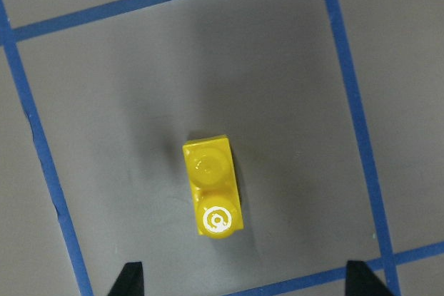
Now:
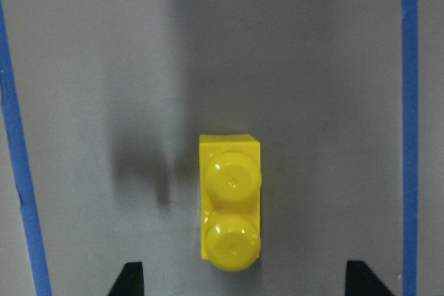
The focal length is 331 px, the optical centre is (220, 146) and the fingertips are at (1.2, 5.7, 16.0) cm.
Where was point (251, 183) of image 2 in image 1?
[221, 168]
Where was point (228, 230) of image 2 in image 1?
[212, 208]
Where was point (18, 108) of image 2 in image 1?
[46, 141]
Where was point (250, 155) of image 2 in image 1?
[220, 147]
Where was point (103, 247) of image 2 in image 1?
[125, 240]
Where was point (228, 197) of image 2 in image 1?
[206, 182]
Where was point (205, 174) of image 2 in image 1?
[188, 167]
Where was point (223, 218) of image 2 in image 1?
[208, 200]
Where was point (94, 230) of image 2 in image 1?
[116, 228]
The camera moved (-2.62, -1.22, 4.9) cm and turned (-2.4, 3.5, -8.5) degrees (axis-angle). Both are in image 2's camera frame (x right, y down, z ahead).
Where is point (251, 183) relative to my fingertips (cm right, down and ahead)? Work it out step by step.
Same point in image 1: (221, 168)
Lens distortion: small
Without the rotation = (221, 168) rotated by (2.4, -3.5, 8.5) degrees = (199, 153)
Shift in x = 199 − 251 = -52 px
Pixels from centre = 199 − 220 = -21 px
Depth = (focal length × move right − pixels from centre × move ahead) ÷ shift = (331 × (-2.62) − (-21) × 4.9) ÷ (-52) = (-867.22 − (-102.9)) ÷ (-52) = -764.32 ÷ (-52) = 14.7 cm
Right of the camera = (x − centre x) × depth ÷ focal length = (251 − 220) × 14.7 ÷ 331 = 1.4 cm
Down from the camera = (y − centre y) × depth ÷ focal length = (183 − 146) × 14.7 ÷ 331 = 1.6 cm
Offset = (right, down, depth) − fingertips = (1.4, 1.6, 14.7) − (1.2, 5.7, 16.0) = (0.2, -4.1, -1.3) cm
Would the fingertips close on that exact spot? no
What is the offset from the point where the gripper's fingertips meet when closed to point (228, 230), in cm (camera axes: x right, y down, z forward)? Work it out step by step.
Same point in image 1: (212, 208)
Lens distortion: small
Without the rotation = (212, 208) rotated by (2.4, -3.5, 8.5) degrees = (184, 191)
Shift in x = 184 − 228 = -44 px
Pixels from centre = 184 − 220 = -36 px
Depth = (focal length × move right − pixels from centre × move ahead) ÷ shift = (331 × (-2.62) − (-36) × 4.9) ÷ (-44) = (-867.22 − (-176.4)) ÷ (-44) = -690.82 ÷ (-44) = 15.7 cm
Right of the camera = (x − centre x) × depth ÷ focal length = (228 − 220) × 15.7 ÷ 331 = 0.4 cm
Down from the camera = (y − centre y) × depth ÷ focal length = (230 − 146) × 15.7 ÷ 331 = 4.0 cm
Offset = (right, down, depth) − fingertips = (0.4, 4.0, 15.7) − (1.2, 5.7, 16.0) = (-0.8, -1.7, -0.3) cm
Would the fingertips close on that exact spot? no
